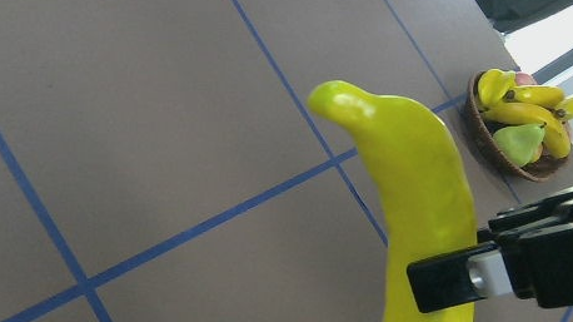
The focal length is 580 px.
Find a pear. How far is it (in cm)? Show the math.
Pixel: (519, 142)
Edges: (518, 126), (523, 164)
Span in pixels = √((523 − 518)² + (164 − 126)²) = 38 px
Actual span ≈ 6.6 cm
Depth = focal length × actual span / span in pixels = 580 × 6.6 / 38 = 100.7 cm
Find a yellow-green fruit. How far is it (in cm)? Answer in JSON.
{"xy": [405, 145], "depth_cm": 25.2}
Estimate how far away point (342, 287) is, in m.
0.662
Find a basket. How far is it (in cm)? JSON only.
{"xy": [544, 167], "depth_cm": 106.7}
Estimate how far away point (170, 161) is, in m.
0.595
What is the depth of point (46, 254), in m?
0.474
